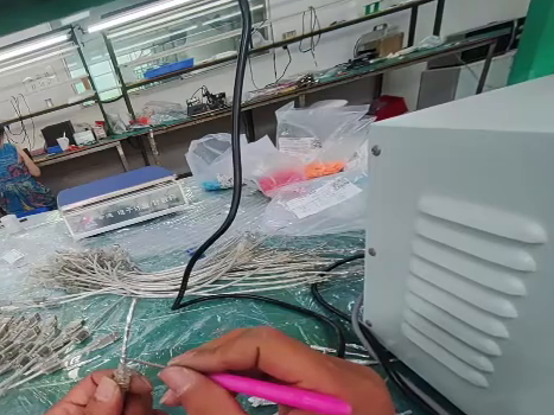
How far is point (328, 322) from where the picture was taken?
1.416ft

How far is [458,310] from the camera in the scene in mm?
272

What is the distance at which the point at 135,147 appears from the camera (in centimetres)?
357.2

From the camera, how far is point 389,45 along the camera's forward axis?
13.216 feet

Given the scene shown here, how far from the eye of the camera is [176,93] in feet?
11.10

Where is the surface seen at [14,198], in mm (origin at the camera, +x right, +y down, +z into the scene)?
(-1701, -175, 2292)

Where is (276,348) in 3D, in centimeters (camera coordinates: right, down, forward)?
(0.4, 6.9, 14.4)

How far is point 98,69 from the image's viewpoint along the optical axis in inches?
125.42

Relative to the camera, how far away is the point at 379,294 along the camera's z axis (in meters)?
0.36

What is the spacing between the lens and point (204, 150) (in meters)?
0.94

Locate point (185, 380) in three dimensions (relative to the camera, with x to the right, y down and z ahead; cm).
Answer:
(-3.1, 9.1, 13.8)

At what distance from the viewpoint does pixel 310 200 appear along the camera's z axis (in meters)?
0.77
